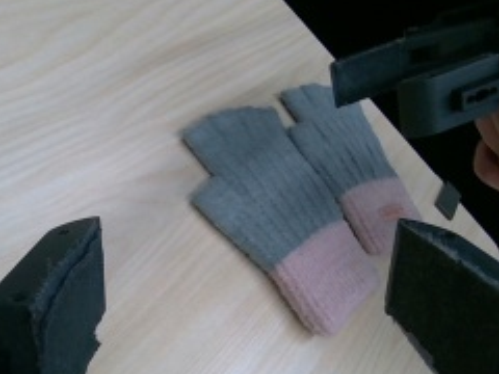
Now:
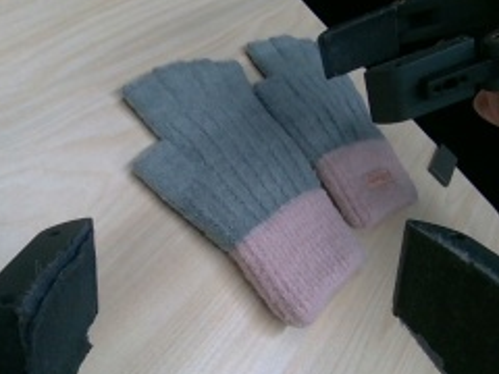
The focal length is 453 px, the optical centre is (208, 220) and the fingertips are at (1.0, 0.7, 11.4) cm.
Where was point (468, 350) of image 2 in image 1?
[457, 347]
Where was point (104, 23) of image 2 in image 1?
[166, 74]
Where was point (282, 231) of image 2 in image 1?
[312, 256]
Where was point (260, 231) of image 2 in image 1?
[295, 255]
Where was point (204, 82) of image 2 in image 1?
[248, 126]
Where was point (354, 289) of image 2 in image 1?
[370, 307]
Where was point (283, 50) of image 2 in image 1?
[312, 97]
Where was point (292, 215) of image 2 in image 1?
[320, 242]
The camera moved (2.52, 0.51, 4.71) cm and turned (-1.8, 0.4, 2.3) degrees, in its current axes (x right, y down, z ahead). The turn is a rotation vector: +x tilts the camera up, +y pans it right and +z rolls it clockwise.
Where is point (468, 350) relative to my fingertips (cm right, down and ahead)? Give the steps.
Match in image 1: (457, 347)
Lens distortion: small
Without the rotation = (457, 347) rotated by (1.8, -0.4, -2.3) degrees = (456, 321)
Parallax in y = 321 - 350 = -29 px
Pixels from centre = 321 - 220 = 101 px
Depth = (focal length * move down - pixels from centre * move ahead) / parallax = (453 * 0.51 - 101 * 4.71) / (-29) = (231.03 - 475.71) / (-29) = -244.68 / (-29) = 8.4 cm
Right of the camera = (x - centre x) * depth / focal length = (468 - 208) * 8.4 / 453 = 4.8 cm
Down from the camera = (y - centre y) * depth / focal length = (350 - 220) * 8.4 / 453 = 2.4 cm
From the fingertips = (right, down, depth) - fingertips = (4.8, 2.4, 8.4) - (1.0, 0.7, 11.4) = (3.8, 1.7, -3.0) cm
Between the fingers? maybe
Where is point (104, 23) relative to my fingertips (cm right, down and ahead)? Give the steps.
Match in image 1: (166, 74)
Lens distortion: small
Without the rotation = (166, 74) rotated by (1.8, -0.4, -2.3) degrees = (156, 60)
Parallax in x = 156 - 104 = 52 px
Pixels from centre = 156 - 208 = -52 px
Depth = (focal length * move right - pixels from centre * move ahead) / parallax = (453 * 2.52 - (-52) * 4.71) / 52 = (1141.56 - (-244.92)) / 52 = 1386.48 / 52 = 26.7 cm
Right of the camera = (x - centre x) * depth / focal length = (104 - 208) * 26.7 / 453 = -6.1 cm
Down from the camera = (y - centre y) * depth / focal length = (23 - 220) * 26.7 / 453 = -11.6 cm
From the fingertips = (right, down, depth) - fingertips = (-6.1, -11.6, 26.7) - (1.0, 0.7, 11.4) = (-7.1, -12.3, 15.3) cm
Between the fingers? no
